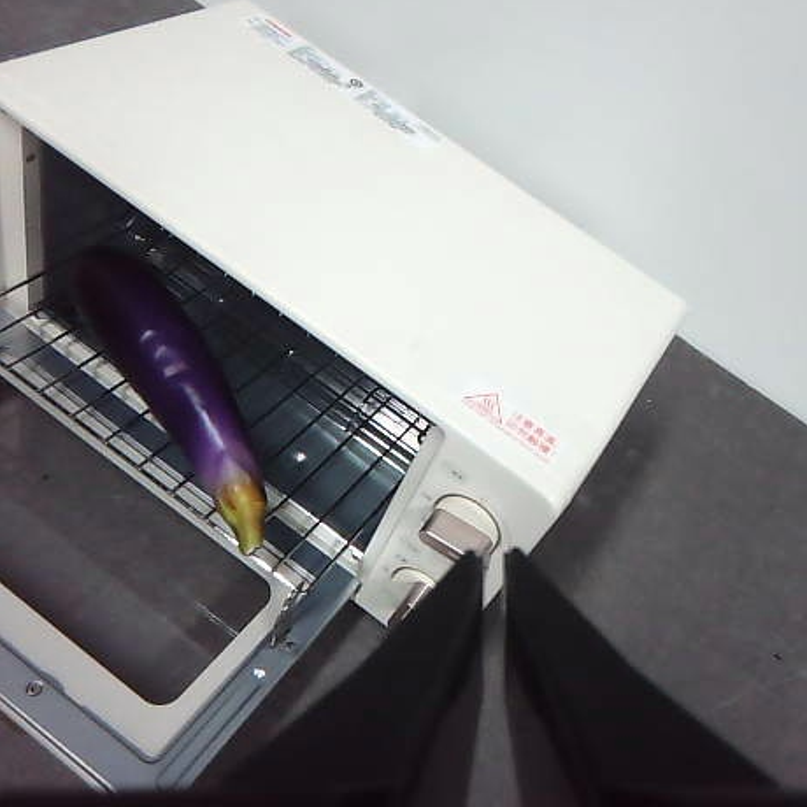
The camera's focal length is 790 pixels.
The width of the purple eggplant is 1.6 inches.
